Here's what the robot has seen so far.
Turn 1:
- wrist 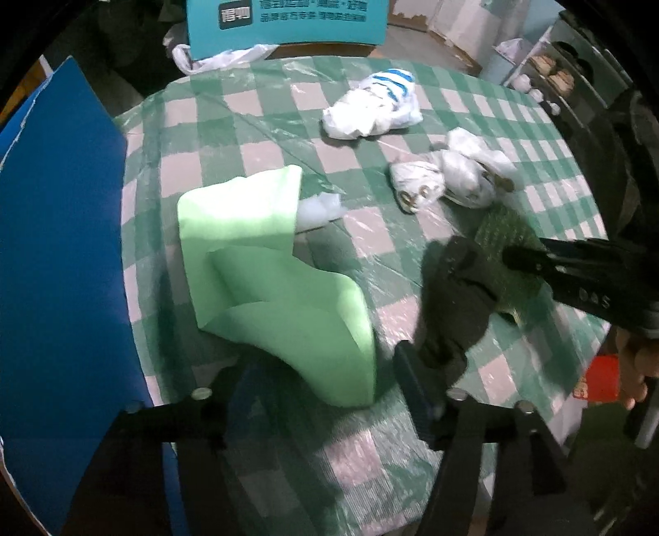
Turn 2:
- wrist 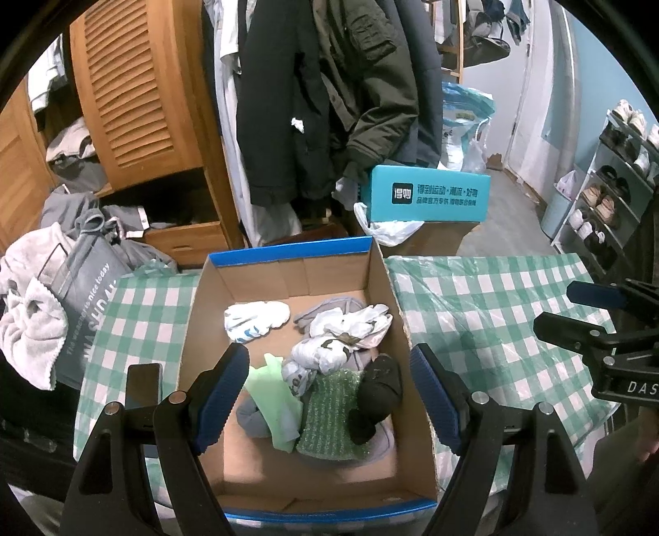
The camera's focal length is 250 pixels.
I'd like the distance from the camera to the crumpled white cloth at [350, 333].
23.2 cm
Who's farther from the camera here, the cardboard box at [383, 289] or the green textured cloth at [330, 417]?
the cardboard box
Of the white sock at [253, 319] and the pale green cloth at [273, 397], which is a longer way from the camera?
the white sock
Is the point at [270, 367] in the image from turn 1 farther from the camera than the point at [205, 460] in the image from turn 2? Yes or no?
no
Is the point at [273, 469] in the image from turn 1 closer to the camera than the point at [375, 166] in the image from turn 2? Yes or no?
yes
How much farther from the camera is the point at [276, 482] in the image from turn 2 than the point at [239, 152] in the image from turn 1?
6.7 cm
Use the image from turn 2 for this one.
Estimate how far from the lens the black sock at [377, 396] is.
22.5 cm
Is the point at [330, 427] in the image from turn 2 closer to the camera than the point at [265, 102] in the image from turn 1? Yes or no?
no
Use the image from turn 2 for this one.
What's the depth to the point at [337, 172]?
61.6 cm
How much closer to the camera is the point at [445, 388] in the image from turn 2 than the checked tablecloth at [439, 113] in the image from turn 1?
13.1 cm
